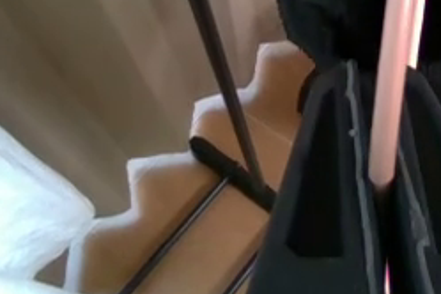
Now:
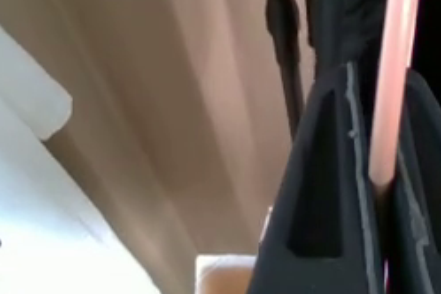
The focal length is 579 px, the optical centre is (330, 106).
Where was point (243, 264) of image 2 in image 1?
[178, 163]
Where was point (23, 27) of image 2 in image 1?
out of view
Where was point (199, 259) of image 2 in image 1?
[129, 163]
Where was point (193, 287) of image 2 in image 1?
[127, 191]
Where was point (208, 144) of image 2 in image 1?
[113, 43]
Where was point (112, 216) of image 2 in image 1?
[16, 129]
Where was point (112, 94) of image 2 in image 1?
out of view
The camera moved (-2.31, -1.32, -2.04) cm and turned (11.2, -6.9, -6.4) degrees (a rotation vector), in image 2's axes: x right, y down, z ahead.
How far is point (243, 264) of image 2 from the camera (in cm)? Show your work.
Same point in image 1: (178, 163)
Lens distortion: small
Corrected for the turn = (178, 163) rotated by (-11.2, 6.9, 6.4) degrees = (235, 264)
Shift in x = 235 − 243 = -8 px, too small to triangulate
Depth by eye ≈ 127.0 cm
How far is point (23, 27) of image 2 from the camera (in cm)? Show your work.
Same point in image 1: out of view, so can't triangulate
Depth by eye ≈ 60.6 cm
